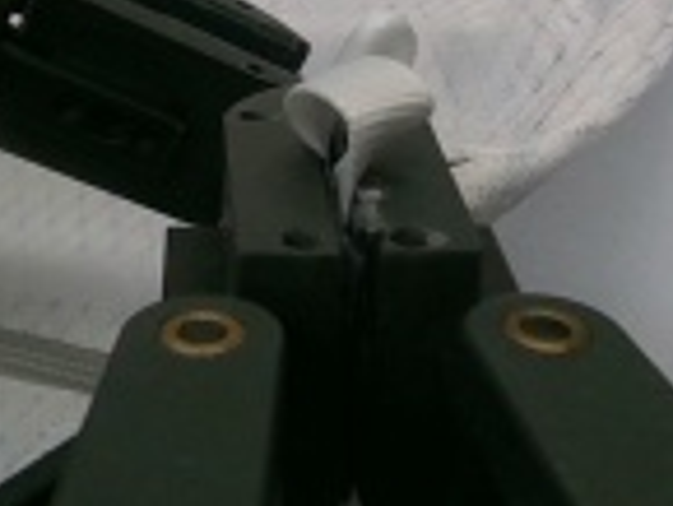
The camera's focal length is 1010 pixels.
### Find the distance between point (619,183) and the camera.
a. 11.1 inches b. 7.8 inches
b. 7.8 inches

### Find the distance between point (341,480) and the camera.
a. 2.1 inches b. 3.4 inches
b. 3.4 inches

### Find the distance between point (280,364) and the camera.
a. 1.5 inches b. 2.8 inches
b. 2.8 inches

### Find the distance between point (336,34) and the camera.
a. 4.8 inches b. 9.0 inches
b. 9.0 inches

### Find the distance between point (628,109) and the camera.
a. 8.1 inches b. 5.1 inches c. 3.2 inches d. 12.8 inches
a. 8.1 inches

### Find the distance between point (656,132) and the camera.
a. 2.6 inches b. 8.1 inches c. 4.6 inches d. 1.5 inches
b. 8.1 inches

